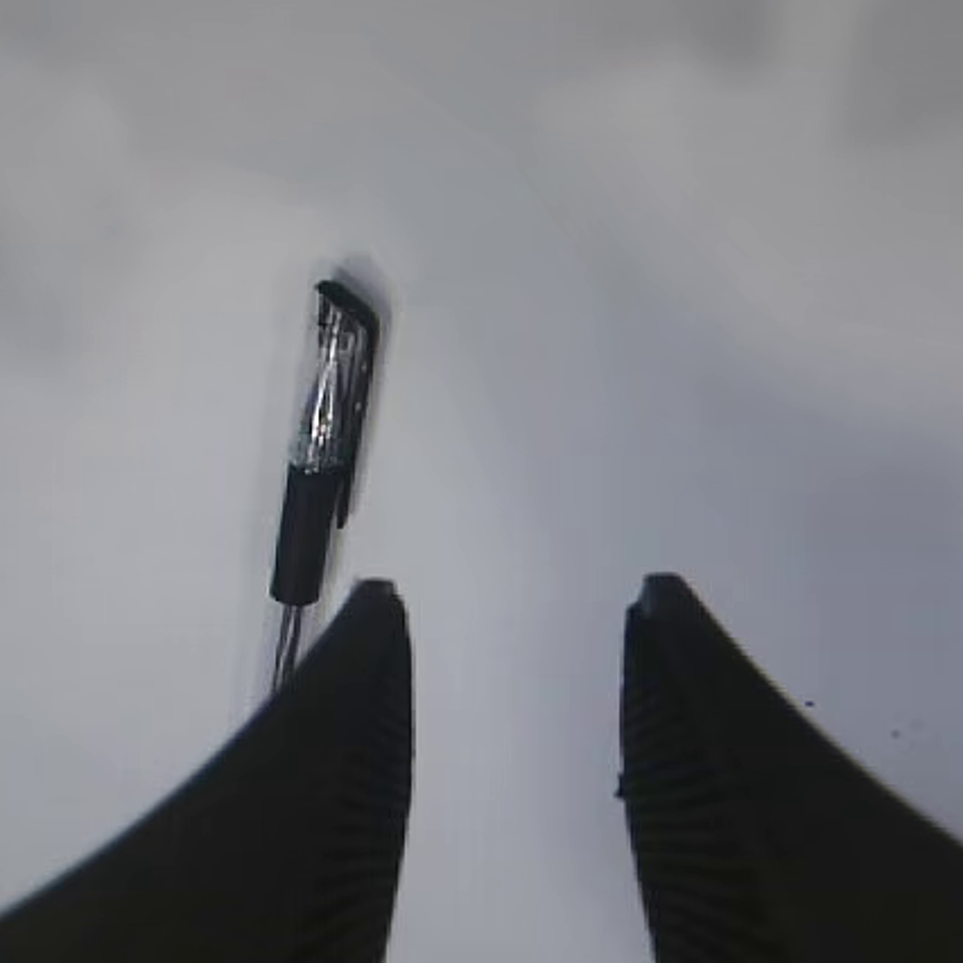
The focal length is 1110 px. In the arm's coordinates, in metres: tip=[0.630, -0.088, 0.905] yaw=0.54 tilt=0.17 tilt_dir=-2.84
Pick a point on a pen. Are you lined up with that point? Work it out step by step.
Pen: at (317, 471)
Spot straight below the gripper: (585, 315)
Error right in the picture ~ -0.051 m
Error up in the picture ~ -0.031 m
Picture right, in the arm's axes = (cos(yaw), sin(yaw)) = (cos(0.54), sin(0.54)) = (0.858, 0.514)
Picture up, in the arm's axes = (-sin(yaw), cos(yaw)) = (-0.514, 0.858)
Move = error right * picture right + error up * picture up = -0.051 * (0.858, 0.514) + (-0.031) * (-0.514, 0.858) = (-0.028, -0.053) m
Target = tip + move = (0.630, -0.088) + (-0.028, -0.053) = (0.602, -0.141) m
Distance to move = sqrt((-0.028)**2 + (-0.053)**2) = 0.060 m
Lined up (within 0.02 m)? 0.060 >= 0.02, so no
